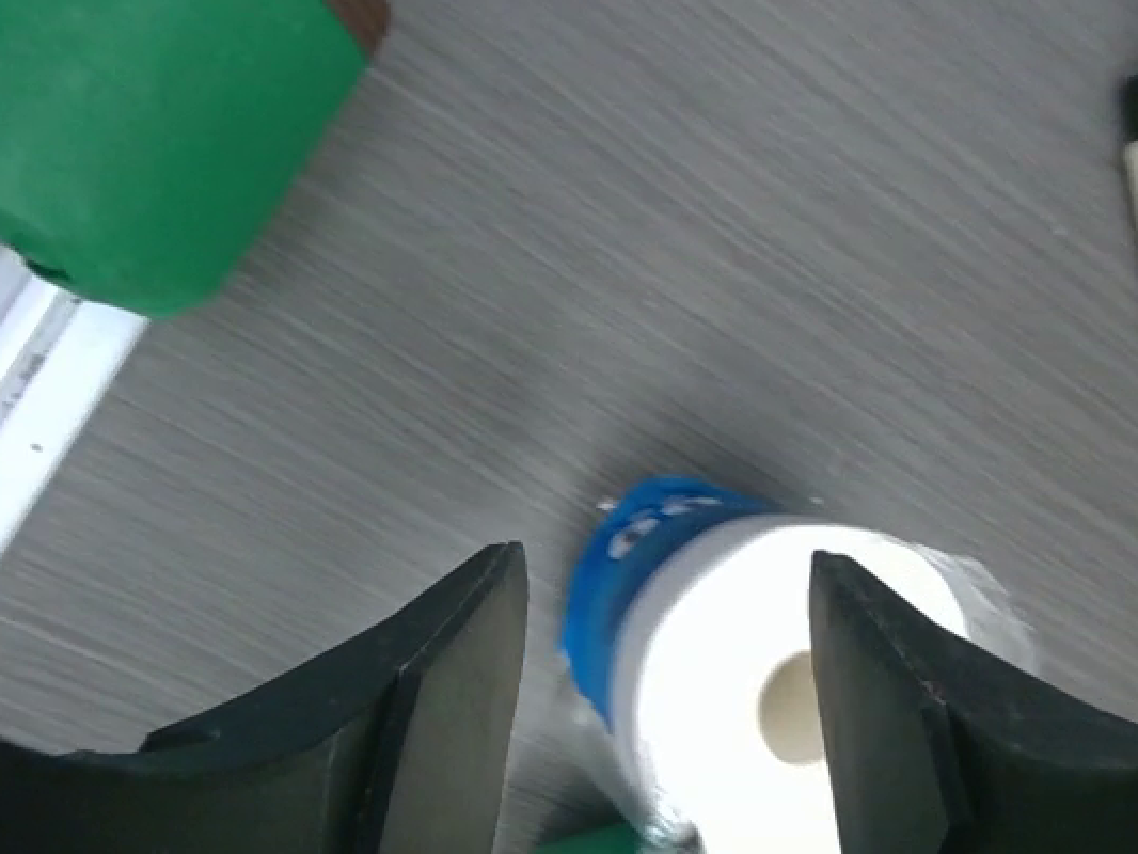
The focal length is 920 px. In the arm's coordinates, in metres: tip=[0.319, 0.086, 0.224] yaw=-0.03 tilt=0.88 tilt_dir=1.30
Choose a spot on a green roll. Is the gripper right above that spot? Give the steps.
Green roll: pixel (99, 112)
Where the gripper would land: (519, 483)
Gap right in the picture ≈ -0.113 m
Gap up in the picture ≈ 0.100 m
Picture right, in the arm's axes = (cos(yaw), sin(yaw)) = (cos(-0.03), sin(-0.03)) = (1.000, -0.030)
Picture up, in the arm's axes = (-sin(yaw), cos(yaw)) = (0.030, 1.000)
Move = gap right × picture right + gap up × picture up = -0.113 × (1.000, -0.030) + 0.100 × (0.030, 1.000) = (-0.110, 0.103) m
New position = tip + move = (0.319, 0.086) + (-0.110, 0.103) = (0.209, 0.189) m
Distance to move = √((-0.110)² + 0.103²) = 0.151 m
Lined up (within 0.02 m)? 0.151 ≥ 0.02, so no
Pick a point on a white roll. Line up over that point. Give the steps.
White roll: pixel (716, 705)
Where the gripper would land: (519, 483)
Gap right in the picture ≈ 0.043 m
Gap up in the picture ≈ -0.057 m
Picture right, in the arm's axes = (cos(yaw), sin(yaw)) = (cos(-0.03), sin(-0.03)) = (1.000, -0.030)
Picture up, in the arm's axes = (-sin(yaw), cos(yaw)) = (0.030, 1.000)
Move = gap right × picture right + gap up × picture up = 0.043 × (1.000, -0.030) + (-0.057) × (0.030, 1.000) = (0.041, -0.058) m
New position = tip + move = (0.319, 0.086) + (0.041, -0.058) = (0.360, 0.028) m
Distance to move = √(0.041² + (-0.058)²) = 0.071 m
Already lined up (within 0.02 m)? 0.071 ≥ 0.02, so no
